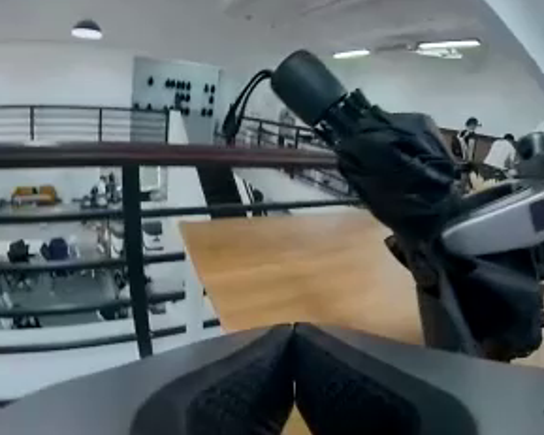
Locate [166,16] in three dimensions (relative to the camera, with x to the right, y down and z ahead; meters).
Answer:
(-2.401, -4.421, 5.202)

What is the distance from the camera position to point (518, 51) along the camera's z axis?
1.946 meters

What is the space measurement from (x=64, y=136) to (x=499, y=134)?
902.0 centimetres

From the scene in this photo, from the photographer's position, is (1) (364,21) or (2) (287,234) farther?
(1) (364,21)

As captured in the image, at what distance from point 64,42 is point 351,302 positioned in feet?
23.234

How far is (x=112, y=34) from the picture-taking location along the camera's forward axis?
15.861ft

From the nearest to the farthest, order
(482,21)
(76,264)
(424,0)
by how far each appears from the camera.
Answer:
(76,264)
(482,21)
(424,0)

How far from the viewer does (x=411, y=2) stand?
3801 mm

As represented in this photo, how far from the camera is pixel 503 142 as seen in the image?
404.2 cm

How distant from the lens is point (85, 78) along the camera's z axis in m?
5.049

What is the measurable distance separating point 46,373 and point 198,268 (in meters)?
0.986

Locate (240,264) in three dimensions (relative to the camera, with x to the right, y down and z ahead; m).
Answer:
(-0.080, 0.119, 0.709)

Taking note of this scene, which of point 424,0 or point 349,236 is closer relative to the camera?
point 349,236

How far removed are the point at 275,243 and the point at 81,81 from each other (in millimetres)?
6559

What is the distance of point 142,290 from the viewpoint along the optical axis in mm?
1024

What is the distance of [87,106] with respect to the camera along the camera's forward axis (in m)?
5.240

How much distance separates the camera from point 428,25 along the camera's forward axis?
4.299m
